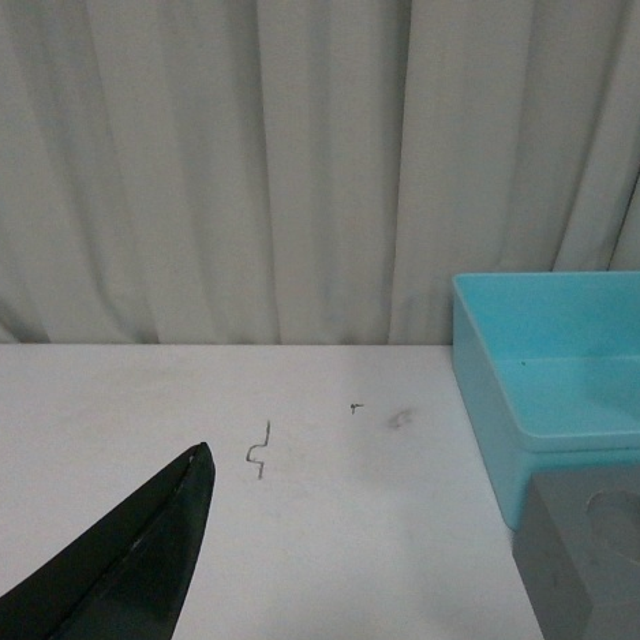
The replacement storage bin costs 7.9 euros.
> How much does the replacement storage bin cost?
The replacement storage bin costs 7.9 euros.
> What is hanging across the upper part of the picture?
It is a pale grey curtain with vertical folds.
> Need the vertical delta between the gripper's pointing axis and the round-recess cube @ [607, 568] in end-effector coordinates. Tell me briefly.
Offset is 0.176 meters down.
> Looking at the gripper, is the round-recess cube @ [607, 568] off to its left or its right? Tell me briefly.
Right.
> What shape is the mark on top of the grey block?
Round, like a circle
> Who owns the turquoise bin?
Can't tell from the photo
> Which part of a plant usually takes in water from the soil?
The roots
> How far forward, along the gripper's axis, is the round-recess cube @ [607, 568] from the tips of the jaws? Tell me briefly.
Looks like 0.105 meters.
